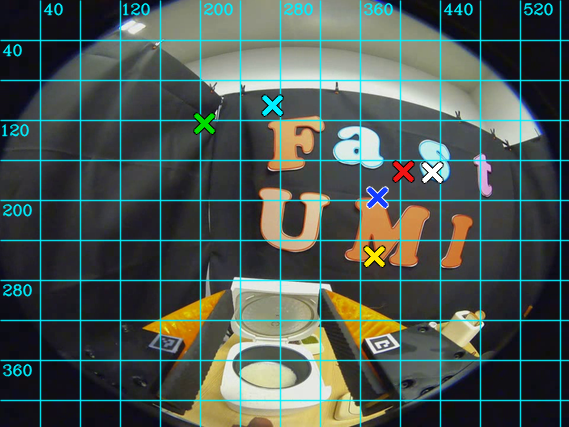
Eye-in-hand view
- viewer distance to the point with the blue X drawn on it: 30.3 in
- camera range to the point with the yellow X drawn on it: 30.4 in
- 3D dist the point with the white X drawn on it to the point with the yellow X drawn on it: 21.5 in
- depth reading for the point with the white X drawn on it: 27.1 in
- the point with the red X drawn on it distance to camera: 28.8 in
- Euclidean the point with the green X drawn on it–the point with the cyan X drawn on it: 15.6 in
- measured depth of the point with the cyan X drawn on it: 35.2 in
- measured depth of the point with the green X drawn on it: 34.5 in
